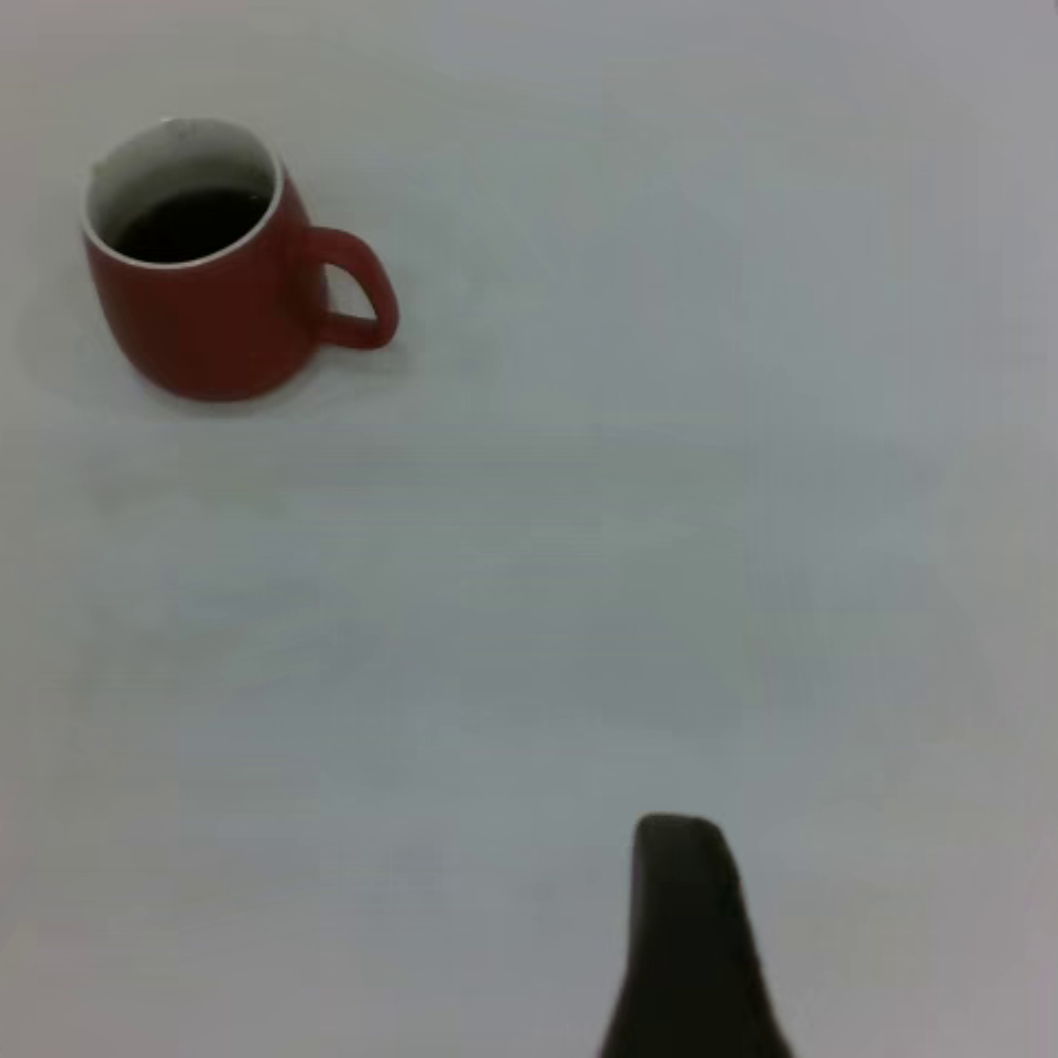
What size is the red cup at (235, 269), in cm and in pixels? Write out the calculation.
Real size ≈ 11.4 cm
Opposite edges: (175, 119), (281, 383)
Size in pixels = √((281 - 175)² + (383 - 119)²) = 284 px
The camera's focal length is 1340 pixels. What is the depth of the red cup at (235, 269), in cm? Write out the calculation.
Depth = focal length · real size / size in pixels = 1340 · 11.4 / 284 = 53.8 cm
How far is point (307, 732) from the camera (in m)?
0.50
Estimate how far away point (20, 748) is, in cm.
50.5
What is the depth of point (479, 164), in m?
0.64
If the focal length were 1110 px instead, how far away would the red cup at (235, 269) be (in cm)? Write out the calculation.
Depth = focal length · real size / size in pixels = 1110 · 11.4 / 284 = 44.6 cm
